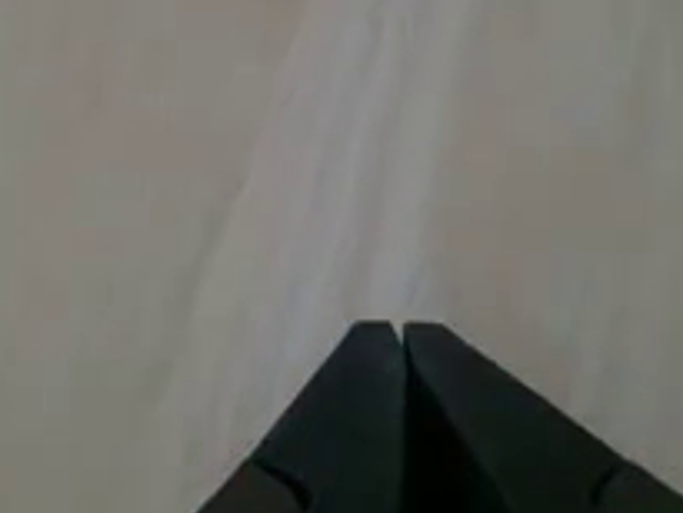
<question>Is pixel 21,184 or is pixel 444,338 the farther one from the camera? Answer in a sentence.</question>
<answer>Between pixel 21,184 and pixel 444,338, the one lying at greater depth is pixel 21,184.</answer>
<question>Pixel 471,398 or pixel 178,44: which one is nearer the camera? Answer in a sentence.</question>
<answer>When pixel 471,398 and pixel 178,44 are compared by distance to the camera, the closer is pixel 471,398.</answer>
<question>Guess how far pixel 451,221 is from the lens. Answer in a sentence.</question>
<answer>In this image, the depth of pixel 451,221 is roughly 14.1 centimetres.</answer>
<question>Verify: pixel 641,501 has smaller depth from the camera than pixel 91,261.</question>
<answer>yes</answer>
<question>Tell me how far it is between pixel 471,398 and pixel 91,261. Answer in a sentence.</question>
<answer>A straight line from pixel 471,398 to pixel 91,261 would be 6.8 centimetres long.</answer>
<question>Between pixel 21,184 and pixel 641,501, what's the distance? Tell me briefly.</question>
<answer>The 3D distance between pixel 21,184 and pixel 641,501 comes to 9.8 centimetres.</answer>
